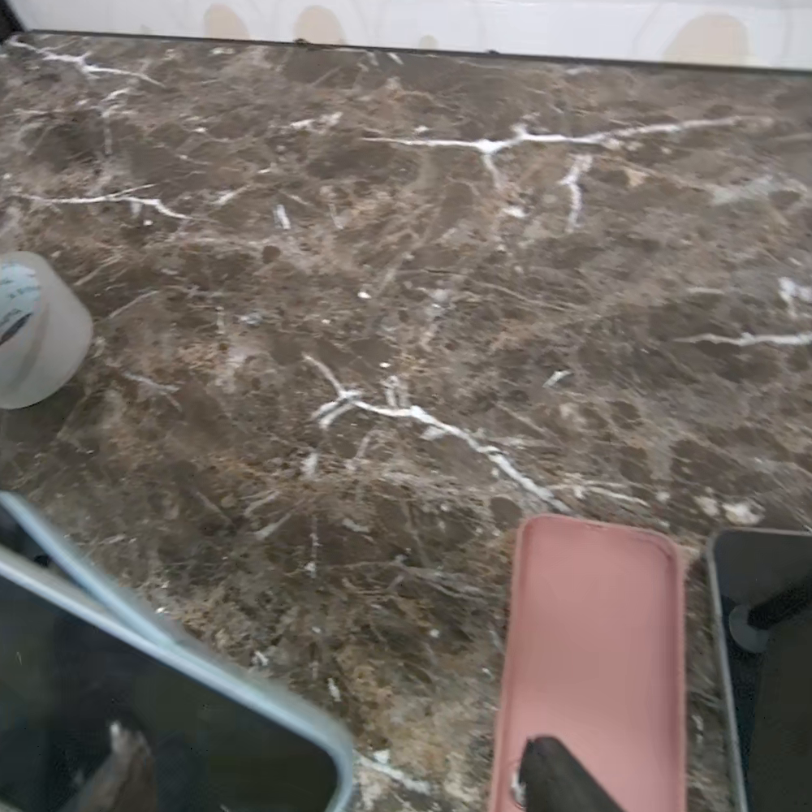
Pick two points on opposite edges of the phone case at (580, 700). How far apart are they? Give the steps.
Real size: about 7.7 cm
Edge pixels: (500, 702), (683, 699)
Apparent size = sqrt((683 - 500)^2 + (702 - 699)^2) = 183 px
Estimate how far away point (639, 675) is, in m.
0.244
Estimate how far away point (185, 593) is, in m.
0.309
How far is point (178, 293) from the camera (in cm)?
40.9
